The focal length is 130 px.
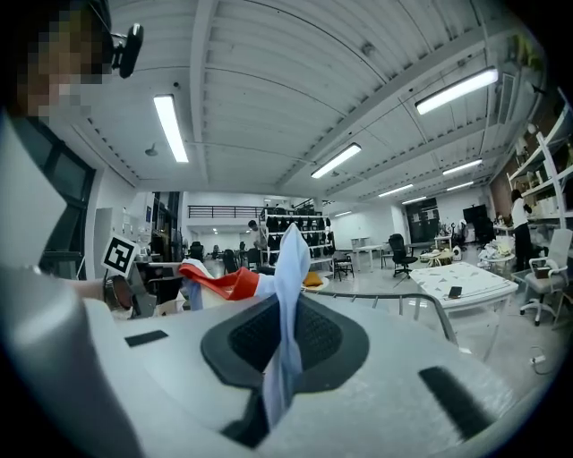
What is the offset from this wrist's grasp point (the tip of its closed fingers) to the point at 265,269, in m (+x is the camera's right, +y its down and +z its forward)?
(-0.237, 0.424, 1.249)

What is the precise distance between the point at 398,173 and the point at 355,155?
6.961 ft

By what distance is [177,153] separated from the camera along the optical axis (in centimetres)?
149.2

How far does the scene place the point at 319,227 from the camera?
3924 mm

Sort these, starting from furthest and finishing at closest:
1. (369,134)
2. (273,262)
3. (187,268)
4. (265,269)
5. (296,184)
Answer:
(296,184) → (273,262) → (369,134) → (265,269) → (187,268)

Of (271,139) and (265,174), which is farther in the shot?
(265,174)

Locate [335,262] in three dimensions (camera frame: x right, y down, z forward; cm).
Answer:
(138.5, 114.4, 381.2)

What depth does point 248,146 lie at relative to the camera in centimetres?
218.6

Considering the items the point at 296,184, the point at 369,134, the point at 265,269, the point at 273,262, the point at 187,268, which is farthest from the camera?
the point at 296,184

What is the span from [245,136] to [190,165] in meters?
1.50

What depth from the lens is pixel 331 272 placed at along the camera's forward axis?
393.3 cm

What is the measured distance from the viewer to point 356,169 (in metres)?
3.29

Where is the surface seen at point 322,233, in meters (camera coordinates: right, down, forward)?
(0.999, 0.259, 3.884)

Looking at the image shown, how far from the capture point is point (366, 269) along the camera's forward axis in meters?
4.15

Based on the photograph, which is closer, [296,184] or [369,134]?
[369,134]

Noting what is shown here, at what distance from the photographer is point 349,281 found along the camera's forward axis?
3336 millimetres

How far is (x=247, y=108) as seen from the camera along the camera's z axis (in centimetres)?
141.6

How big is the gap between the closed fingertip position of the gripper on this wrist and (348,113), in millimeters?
2385

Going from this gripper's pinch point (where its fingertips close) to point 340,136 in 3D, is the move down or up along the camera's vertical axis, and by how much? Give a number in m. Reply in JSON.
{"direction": "up", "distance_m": 1.444}

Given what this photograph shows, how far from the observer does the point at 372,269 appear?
12.895 feet

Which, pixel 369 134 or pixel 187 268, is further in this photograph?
pixel 369 134

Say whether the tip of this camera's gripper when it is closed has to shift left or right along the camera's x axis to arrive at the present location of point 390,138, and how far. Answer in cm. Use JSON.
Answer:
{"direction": "right", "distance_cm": 198.0}

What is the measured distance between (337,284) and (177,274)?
3.75 meters

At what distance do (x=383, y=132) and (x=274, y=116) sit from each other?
1.95m

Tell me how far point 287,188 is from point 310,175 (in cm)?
87.3

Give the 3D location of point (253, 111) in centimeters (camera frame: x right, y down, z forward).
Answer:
(-47.4, -153.3, 147.9)

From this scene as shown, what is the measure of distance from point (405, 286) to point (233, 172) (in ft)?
15.48
